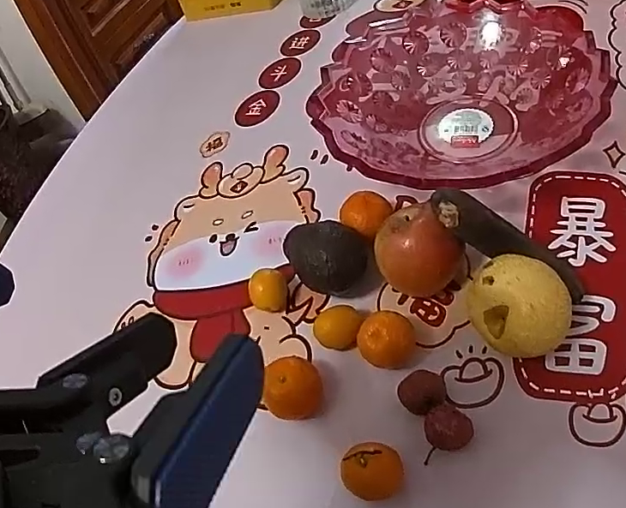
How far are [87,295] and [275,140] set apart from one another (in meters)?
0.265

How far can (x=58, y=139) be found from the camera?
160.3 cm

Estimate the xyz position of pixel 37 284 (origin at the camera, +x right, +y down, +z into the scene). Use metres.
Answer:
(-0.332, 0.044, 0.563)

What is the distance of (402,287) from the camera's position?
1.253 ft

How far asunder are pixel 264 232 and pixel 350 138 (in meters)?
0.119

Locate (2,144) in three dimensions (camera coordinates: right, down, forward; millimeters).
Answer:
(-975, -288, 1378)

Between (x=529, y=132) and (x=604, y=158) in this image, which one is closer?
(x=604, y=158)

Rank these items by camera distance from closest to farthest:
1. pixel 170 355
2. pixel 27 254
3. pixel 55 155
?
1. pixel 170 355
2. pixel 27 254
3. pixel 55 155

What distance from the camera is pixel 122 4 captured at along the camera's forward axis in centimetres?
154.3

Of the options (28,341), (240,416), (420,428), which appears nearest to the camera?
(240,416)

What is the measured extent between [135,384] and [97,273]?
0.435 metres

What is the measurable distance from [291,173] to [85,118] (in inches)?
50.72

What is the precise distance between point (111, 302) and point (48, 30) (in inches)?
45.74

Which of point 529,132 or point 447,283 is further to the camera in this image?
point 529,132

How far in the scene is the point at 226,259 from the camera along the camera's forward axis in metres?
0.488

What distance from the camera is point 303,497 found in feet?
1.121

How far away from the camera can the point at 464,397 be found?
343 millimetres

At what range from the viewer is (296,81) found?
621mm

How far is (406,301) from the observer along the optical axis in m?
0.402

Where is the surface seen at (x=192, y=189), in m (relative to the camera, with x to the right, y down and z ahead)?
(-0.133, -0.066, 0.561)

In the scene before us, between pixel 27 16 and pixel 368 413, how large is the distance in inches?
57.06

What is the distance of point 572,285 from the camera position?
1.133 ft

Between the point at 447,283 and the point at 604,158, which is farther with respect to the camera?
the point at 604,158
